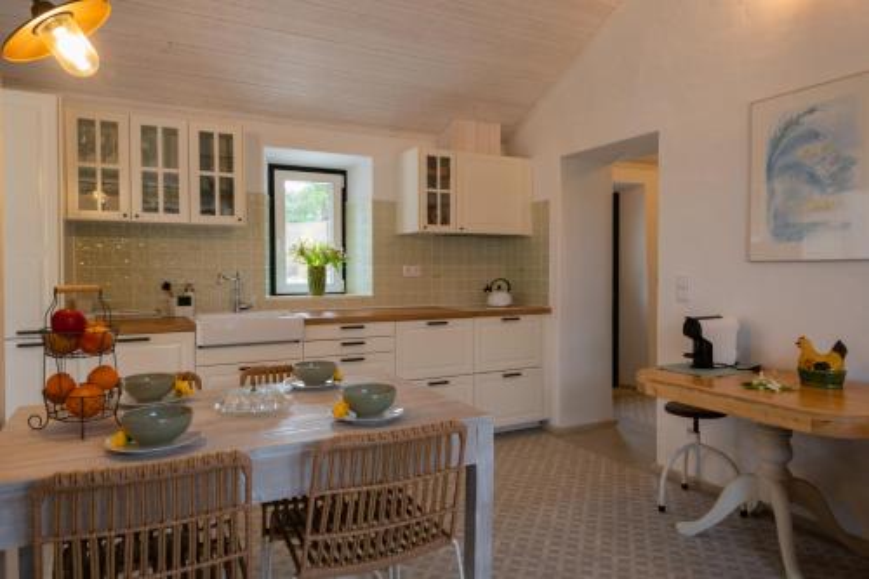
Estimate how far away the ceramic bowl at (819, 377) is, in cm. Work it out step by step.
Opposite edges: (799, 378), (845, 380)
Real size ≈ 18.5 cm
Size in pixels = √((845 − 799)² + (380 − 378)²) = 46 px
Focal length ≈ 570 px
Distance from the camera = focal length × real size / size in pixels = 570 × 18.5 / 46 = 229.2 cm
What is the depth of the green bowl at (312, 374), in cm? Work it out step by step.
Opposite edges: (293, 372), (337, 371)
Real size ≈ 16.1 cm
Size in pixels = √((337 − 293)² + (372 − 371)²) = 44 px
Distance from the camera = focal length × real size / size in pixels = 570 × 16.1 / 44 = 208.6 cm
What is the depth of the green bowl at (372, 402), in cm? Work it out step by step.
Opposite edges: (342, 397), (396, 394)
Real size ≈ 15.4 cm
Size in pixels = √((396 − 342)² + (397 − 394)²) = 54 px
Distance from the camera = focal length × real size / size in pixels = 570 × 15.4 / 54 = 162.6 cm
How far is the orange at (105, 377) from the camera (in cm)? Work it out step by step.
Opposite edges: (86, 378), (120, 378)
Real size ≈ 9.1 cm
Size in pixels = 120 − 86 = 34 px
Distance from the camera = focal length × real size / size in pixels = 570 × 9.1 / 34 = 152.6 cm
